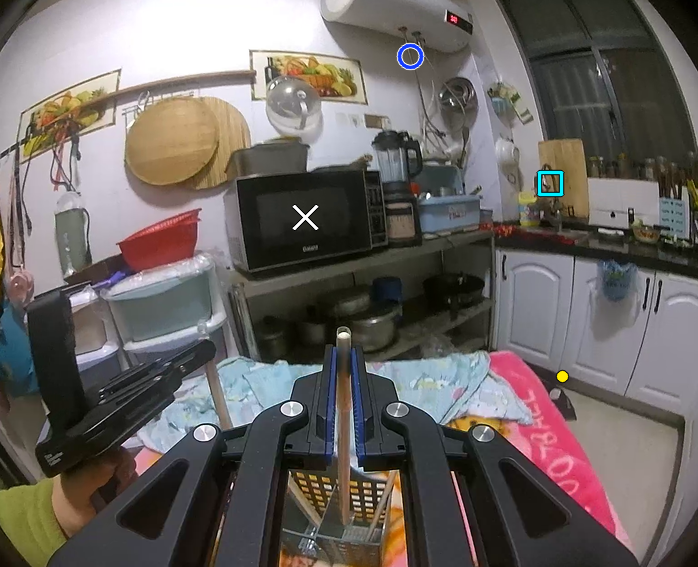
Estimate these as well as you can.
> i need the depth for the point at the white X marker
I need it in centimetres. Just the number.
75.6
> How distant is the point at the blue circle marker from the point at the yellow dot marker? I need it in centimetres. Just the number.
198.8
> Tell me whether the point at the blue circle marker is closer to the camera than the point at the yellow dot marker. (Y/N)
N.
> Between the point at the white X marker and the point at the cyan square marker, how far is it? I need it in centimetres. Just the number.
132.3
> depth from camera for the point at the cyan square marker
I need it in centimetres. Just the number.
114.7
